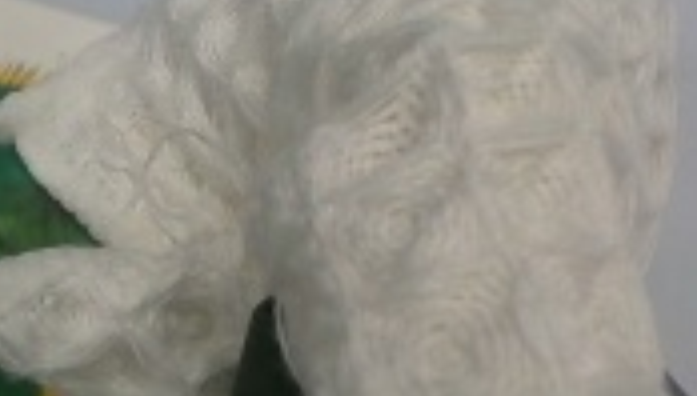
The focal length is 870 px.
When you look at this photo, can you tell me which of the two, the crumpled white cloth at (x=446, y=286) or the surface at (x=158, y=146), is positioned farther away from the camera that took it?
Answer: The surface at (x=158, y=146).
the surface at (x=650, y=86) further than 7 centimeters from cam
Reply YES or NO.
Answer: YES.
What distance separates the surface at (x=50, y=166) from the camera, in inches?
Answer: Approx. 4.2 inches.
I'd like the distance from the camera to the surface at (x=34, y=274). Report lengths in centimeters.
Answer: Approx. 9.2 centimeters.
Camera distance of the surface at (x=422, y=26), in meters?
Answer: Approx. 0.087 meters.
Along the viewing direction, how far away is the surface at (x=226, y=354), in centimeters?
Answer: Approx. 9.5 centimeters.
